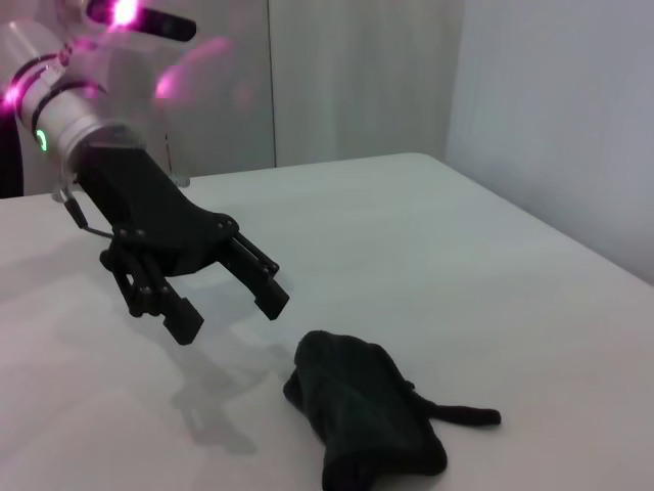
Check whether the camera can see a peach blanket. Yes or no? No
Is the spot at pixel (12, 410) more in the foreground than the spot at pixel (543, 368)? Yes or no? Yes
Does the photo show a rag? Yes or no? Yes
please estimate depth for the spot at pixel (34, 236)
Report lengths in inches. 23.3 inches
